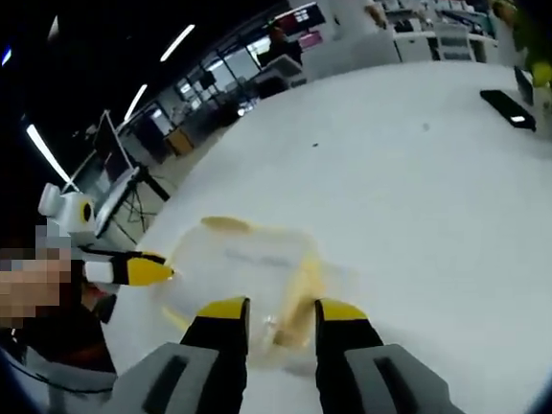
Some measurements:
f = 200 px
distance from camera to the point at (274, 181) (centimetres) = 35.5
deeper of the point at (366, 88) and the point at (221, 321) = point at (366, 88)
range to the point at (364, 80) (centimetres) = 54.2
